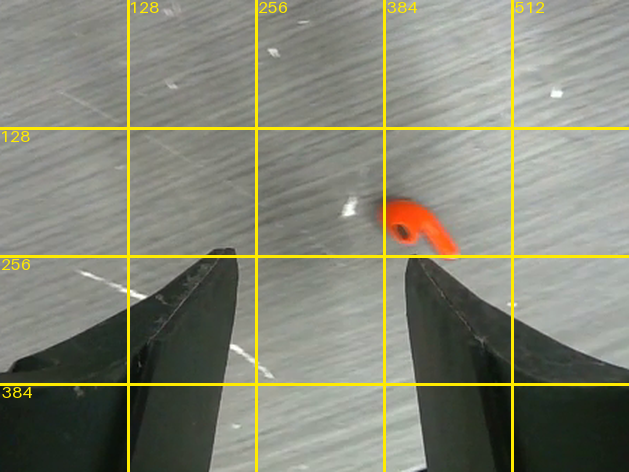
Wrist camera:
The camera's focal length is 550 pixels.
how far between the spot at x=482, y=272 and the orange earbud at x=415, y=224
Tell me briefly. About 3.3cm apart.
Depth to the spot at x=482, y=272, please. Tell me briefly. I'd estimate 19.9cm.
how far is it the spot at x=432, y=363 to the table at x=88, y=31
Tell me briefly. I get 14.2cm.
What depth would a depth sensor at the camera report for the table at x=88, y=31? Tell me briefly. It's about 16.8cm away.
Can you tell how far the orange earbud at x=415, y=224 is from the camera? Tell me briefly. Somewhere near 18.9cm.
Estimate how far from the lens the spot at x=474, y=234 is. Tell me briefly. About 19.4cm.
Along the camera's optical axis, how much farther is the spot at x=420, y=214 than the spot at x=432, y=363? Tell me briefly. That's about 7.8cm.
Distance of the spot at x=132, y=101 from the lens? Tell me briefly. Roughly 17.6cm.
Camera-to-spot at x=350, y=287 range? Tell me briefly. Depth: 20.0cm.
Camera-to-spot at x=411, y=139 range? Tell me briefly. The spot at x=411, y=139 sits about 18.2cm away.
